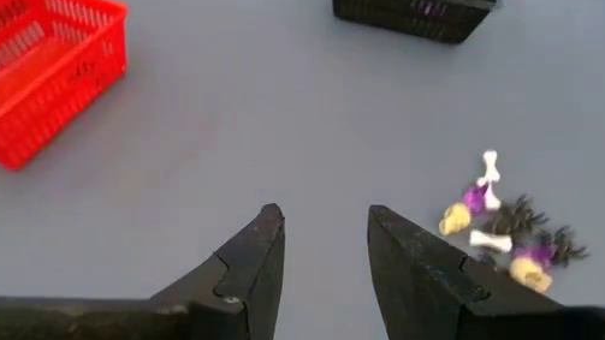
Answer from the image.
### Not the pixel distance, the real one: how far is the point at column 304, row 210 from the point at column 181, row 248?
8.4 centimeters.

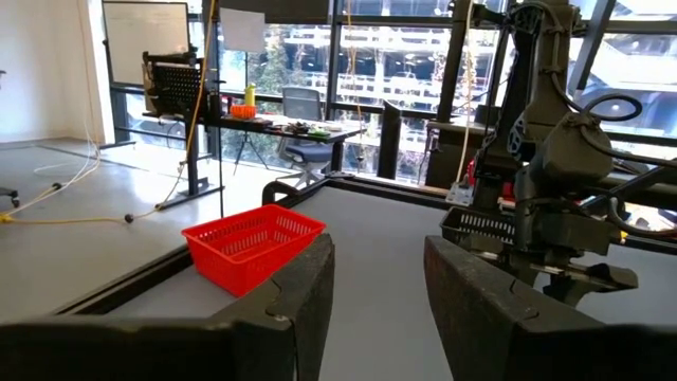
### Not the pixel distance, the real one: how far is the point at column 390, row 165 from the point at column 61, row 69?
404.6 centimeters.

